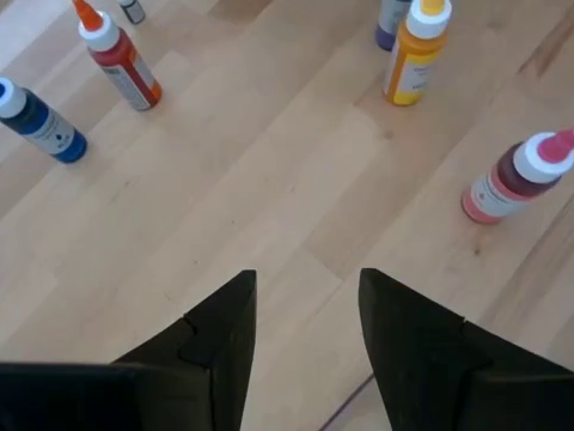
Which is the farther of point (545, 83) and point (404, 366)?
point (545, 83)

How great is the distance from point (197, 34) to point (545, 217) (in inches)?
14.21

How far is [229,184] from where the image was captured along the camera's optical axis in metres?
0.344

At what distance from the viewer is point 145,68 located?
13.29 inches

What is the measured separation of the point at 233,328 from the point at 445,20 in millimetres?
272

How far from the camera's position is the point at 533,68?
358 mm

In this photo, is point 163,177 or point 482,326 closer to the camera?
point 482,326

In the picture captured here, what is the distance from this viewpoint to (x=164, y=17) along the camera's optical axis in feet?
1.326

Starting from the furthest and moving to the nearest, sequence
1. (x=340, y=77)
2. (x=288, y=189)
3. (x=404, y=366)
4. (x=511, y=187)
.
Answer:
(x=340, y=77) → (x=288, y=189) → (x=511, y=187) → (x=404, y=366)

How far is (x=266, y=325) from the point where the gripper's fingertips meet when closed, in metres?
0.211

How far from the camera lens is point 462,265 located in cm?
31.4

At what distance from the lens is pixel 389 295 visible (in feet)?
0.288

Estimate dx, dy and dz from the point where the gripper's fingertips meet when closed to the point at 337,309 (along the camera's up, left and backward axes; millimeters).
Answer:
(-54, -37, -199)

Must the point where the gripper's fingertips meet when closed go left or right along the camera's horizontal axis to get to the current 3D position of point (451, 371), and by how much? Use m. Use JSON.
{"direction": "right", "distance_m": 0.024}

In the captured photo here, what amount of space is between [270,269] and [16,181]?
26.7 cm

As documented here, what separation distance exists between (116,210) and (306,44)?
0.792ft

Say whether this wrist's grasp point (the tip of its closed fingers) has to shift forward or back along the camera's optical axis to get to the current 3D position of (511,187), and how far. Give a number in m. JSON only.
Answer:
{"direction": "forward", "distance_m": 0.148}

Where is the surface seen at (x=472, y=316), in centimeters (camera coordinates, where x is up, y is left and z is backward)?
(-7.7, -14.1, -30.2)

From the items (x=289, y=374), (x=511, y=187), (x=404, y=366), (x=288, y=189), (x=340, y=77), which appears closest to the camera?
(x=404, y=366)

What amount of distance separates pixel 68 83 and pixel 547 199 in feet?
1.509

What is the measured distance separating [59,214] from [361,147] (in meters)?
0.285

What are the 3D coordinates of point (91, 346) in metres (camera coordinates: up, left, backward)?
(-0.110, 0.164, -0.311)

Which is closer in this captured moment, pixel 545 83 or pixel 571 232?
pixel 571 232

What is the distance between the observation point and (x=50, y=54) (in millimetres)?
401

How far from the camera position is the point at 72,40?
15.92 inches

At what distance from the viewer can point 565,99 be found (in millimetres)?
348

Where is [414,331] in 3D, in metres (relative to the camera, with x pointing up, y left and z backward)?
(-0.022, -0.024, -0.075)
